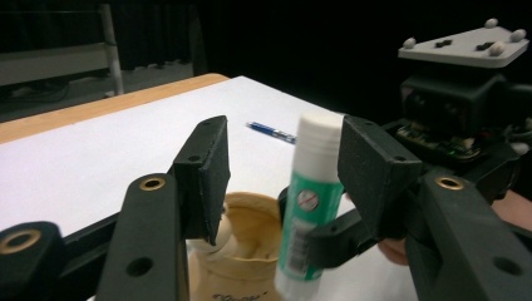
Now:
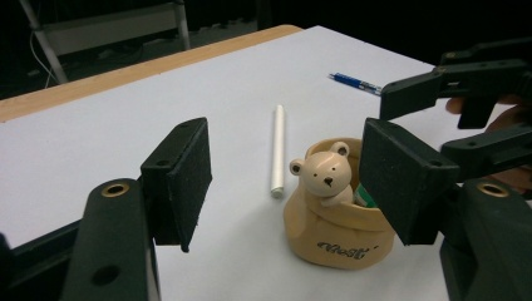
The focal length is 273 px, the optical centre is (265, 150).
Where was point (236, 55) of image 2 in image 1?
[159, 104]
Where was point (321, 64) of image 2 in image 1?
[241, 113]
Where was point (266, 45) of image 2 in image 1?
[190, 94]
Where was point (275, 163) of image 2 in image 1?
hidden
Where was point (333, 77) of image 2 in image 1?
[250, 125]
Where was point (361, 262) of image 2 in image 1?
out of view
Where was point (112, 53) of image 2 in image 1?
[30, 91]
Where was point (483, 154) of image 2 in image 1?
moved
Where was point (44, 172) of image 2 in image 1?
out of view
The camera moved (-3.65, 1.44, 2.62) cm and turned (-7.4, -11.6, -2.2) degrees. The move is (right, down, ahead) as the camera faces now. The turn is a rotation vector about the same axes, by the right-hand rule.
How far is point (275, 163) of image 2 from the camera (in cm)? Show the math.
Same point in image 1: hidden, so can't triangulate
Depth ≈ 28.1 cm
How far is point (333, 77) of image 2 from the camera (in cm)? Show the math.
Same point in image 1: (250, 125)
Lens distortion: small
With the camera's turn undone = (250, 125) rotated by (7.4, 11.6, 2.2) degrees = (308, 89)
Shift in x = 308 - 333 = -25 px
Pixels from centre = 308 - 265 = 43 px
Depth = (focal length × move right - pixels from centre × move ahead) / shift = (273 × (-3.65) - 43 × 2.62) / (-25) = (-996.45 - 112.66) / (-25) = -1109.11 / (-25) = 44.4 cm
